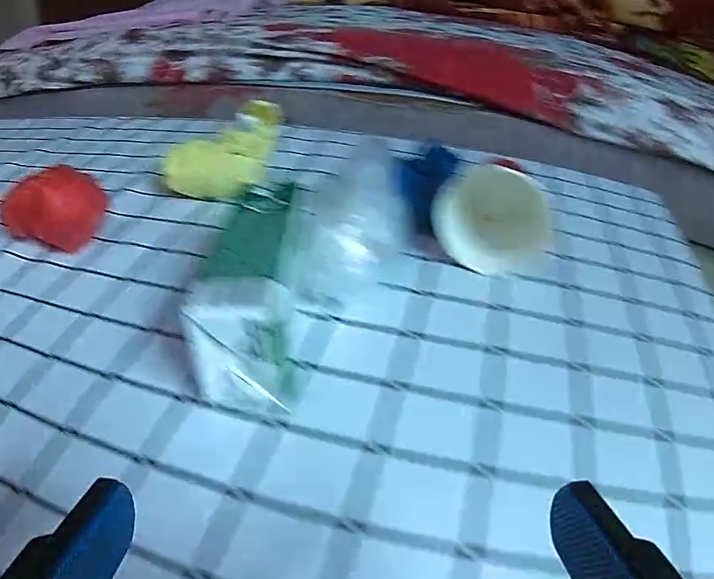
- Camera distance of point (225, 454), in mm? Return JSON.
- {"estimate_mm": 196}
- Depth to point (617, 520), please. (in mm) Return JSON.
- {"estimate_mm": 83}
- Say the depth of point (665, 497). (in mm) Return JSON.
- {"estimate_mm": 176}
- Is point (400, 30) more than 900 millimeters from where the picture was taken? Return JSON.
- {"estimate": false}
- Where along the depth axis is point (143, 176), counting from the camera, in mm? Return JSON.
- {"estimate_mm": 430}
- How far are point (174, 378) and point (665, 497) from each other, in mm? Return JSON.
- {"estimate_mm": 233}
